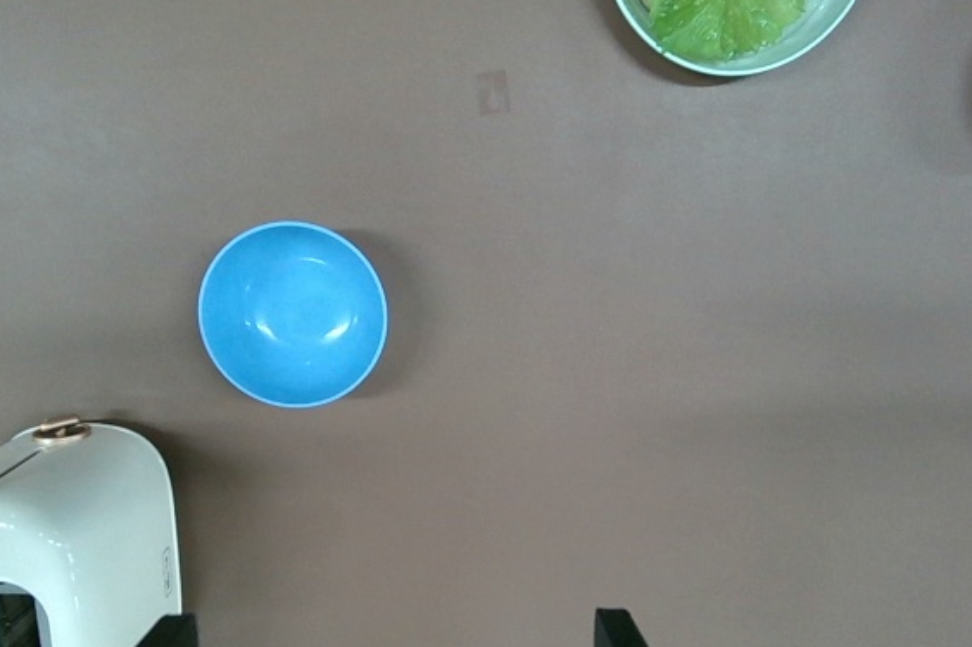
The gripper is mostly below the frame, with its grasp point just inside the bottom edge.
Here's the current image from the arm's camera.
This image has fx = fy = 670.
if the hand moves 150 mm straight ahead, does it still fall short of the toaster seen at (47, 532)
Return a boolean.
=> true
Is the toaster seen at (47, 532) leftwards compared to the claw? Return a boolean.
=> true
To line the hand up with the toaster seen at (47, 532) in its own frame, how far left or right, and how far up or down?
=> left by 230 mm and down by 56 mm
